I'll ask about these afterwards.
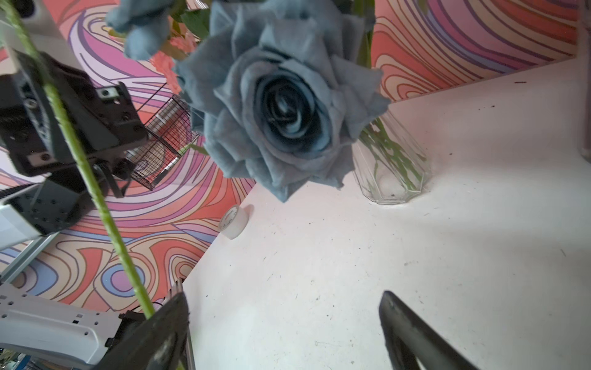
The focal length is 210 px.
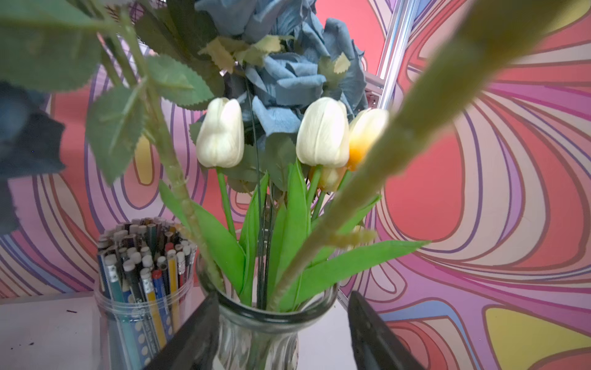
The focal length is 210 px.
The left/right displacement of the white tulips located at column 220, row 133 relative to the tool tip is 4.2 cm to the left.
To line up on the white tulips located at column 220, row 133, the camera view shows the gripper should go up.
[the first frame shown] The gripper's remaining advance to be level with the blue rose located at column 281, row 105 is 3.2 cm.
